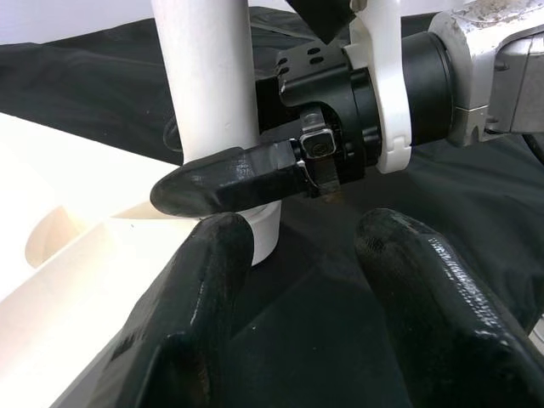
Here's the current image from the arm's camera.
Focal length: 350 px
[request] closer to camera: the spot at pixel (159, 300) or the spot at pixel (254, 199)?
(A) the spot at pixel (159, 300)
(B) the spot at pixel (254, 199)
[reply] (A) the spot at pixel (159, 300)
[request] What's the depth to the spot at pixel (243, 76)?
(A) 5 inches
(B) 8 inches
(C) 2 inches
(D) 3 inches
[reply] (A) 5 inches
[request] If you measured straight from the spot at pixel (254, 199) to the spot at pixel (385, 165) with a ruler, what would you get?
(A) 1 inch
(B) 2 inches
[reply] (B) 2 inches
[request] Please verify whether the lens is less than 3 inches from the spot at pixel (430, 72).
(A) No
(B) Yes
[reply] (A) No
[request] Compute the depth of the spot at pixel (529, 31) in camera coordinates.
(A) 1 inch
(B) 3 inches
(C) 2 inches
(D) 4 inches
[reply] (D) 4 inches
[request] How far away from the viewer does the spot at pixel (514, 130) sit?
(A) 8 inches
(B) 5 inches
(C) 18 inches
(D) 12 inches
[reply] (B) 5 inches
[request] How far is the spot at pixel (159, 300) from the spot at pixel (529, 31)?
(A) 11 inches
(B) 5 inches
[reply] (B) 5 inches
